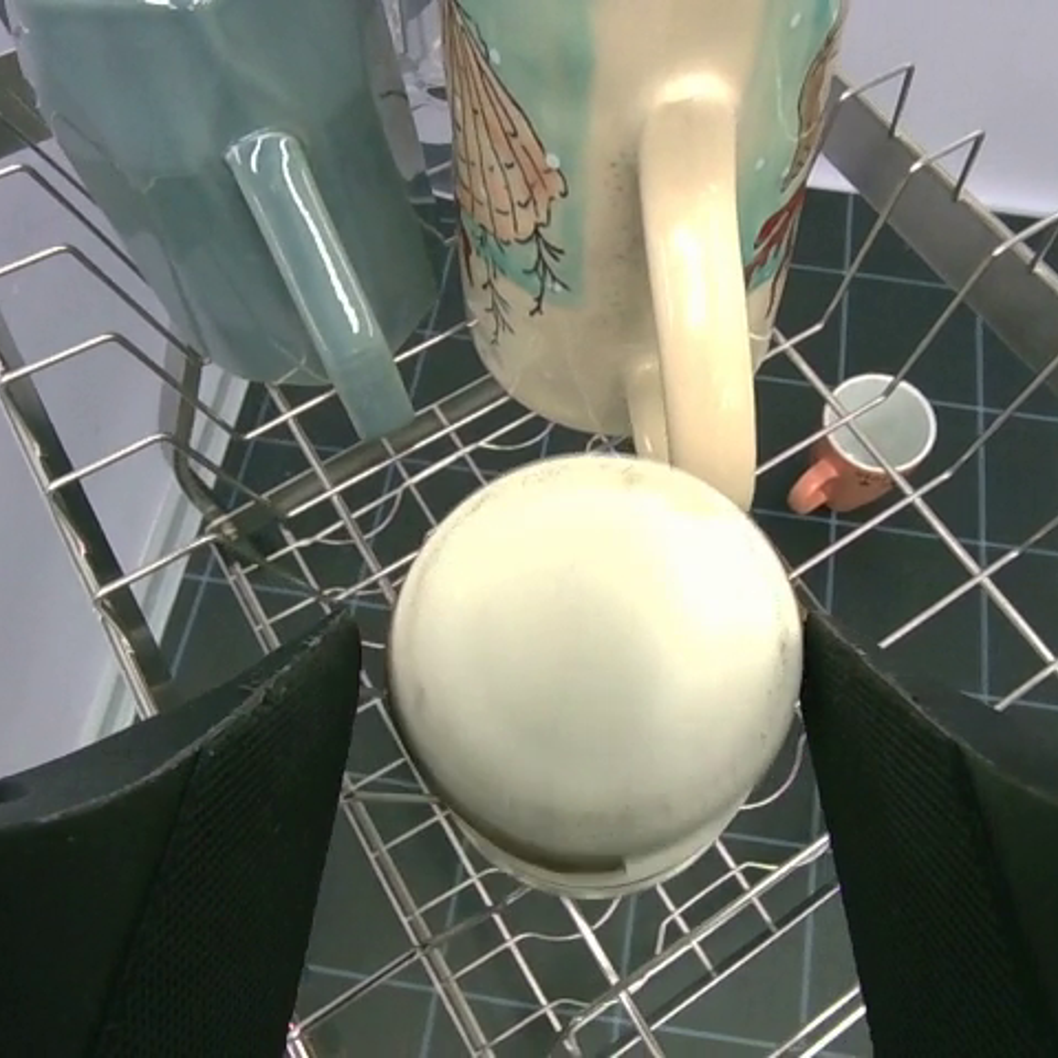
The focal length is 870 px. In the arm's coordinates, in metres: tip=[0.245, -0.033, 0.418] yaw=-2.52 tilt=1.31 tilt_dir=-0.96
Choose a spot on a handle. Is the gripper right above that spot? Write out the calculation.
Handle: at (270, 166)
Spot straight below the gripper: (577, 640)
Offset right in the picture ≈ -0.063 m
Offset up in the picture ≈ 0.097 m
Picture right, in the arm's axes = (cos(yaw), sin(yaw)) = (cos(-2.52), sin(-2.52)) = (-0.813, -0.582)
Picture up, in the arm's axes = (-sin(yaw), cos(yaw)) = (0.582, -0.813)
Move = offset right × picture right + offset up × picture up = -0.063 × (-0.813, -0.582) + 0.097 × (0.582, -0.813) = (0.108, -0.042) m
New position = tip + move = (0.245, -0.033) + (0.108, -0.042) = (0.353, -0.075) m
Distance to move = √(0.108² + (-0.042)²) = 0.116 m
Lined up (within 0.02 m)? 0.116 ≥ 0.02, so no
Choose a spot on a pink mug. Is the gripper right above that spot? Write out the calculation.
Pink mug: at (847, 479)
Spot straight below the gripper: (577, 640)
Offset right in the picture ≈ 0.170 m
Offset up in the picture ≈ 0.207 m
Picture right, in the arm's axes = (cos(yaw), sin(yaw)) = (cos(-2.52), sin(-2.52)) = (-0.813, -0.582)
Picture up, in the arm's axes = (-sin(yaw), cos(yaw)) = (0.582, -0.813)
Move = offset right × picture right + offset up × picture up = 0.170 × (-0.813, -0.582) + 0.207 × (0.582, -0.813) = (-0.018, -0.267) m
New position = tip + move = (0.245, -0.033) + (-0.018, -0.267) = (0.227, -0.300) m
Distance to move = √((-0.018)² + (-0.267)²) = 0.268 m
Lined up (within 0.02 m)? 0.268 ≥ 0.02, so no
